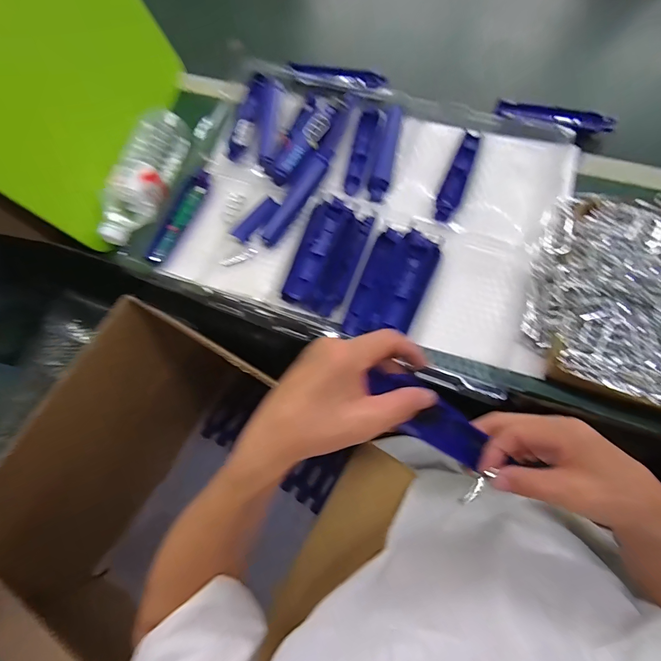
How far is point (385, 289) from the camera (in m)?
0.47
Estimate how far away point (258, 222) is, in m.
0.53
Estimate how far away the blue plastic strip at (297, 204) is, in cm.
52.7
